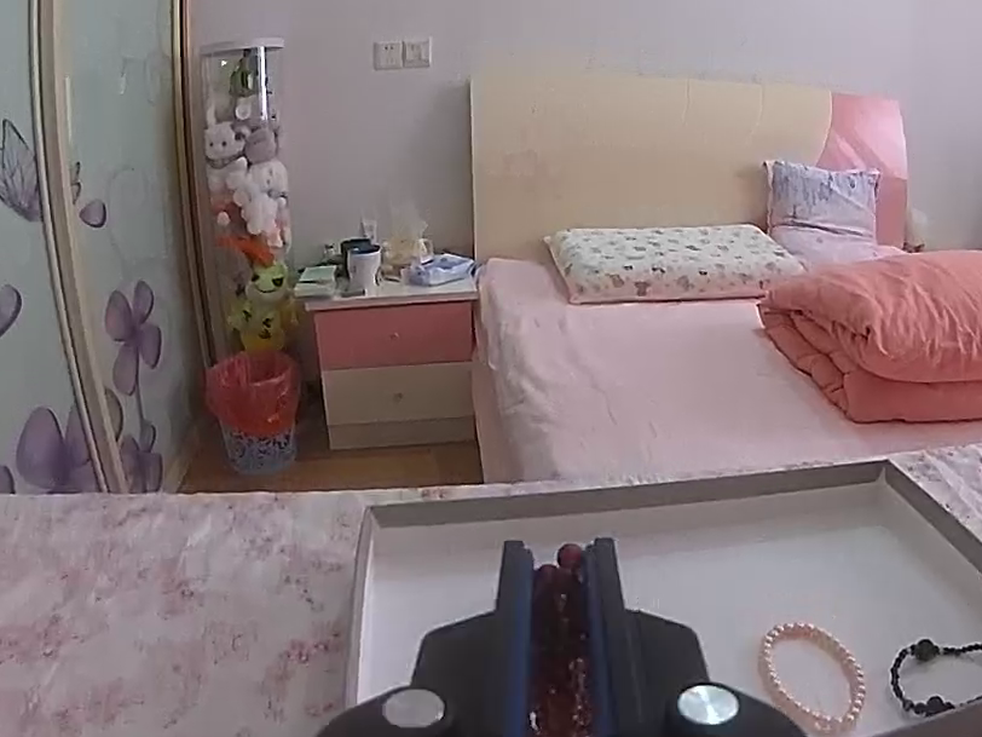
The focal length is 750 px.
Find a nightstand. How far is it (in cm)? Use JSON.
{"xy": [396, 349], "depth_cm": 199.3}
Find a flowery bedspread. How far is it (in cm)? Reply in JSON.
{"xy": [13, 654], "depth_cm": 29.8}
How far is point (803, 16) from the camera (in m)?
2.183
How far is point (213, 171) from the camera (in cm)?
188.4
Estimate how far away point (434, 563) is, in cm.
40.0
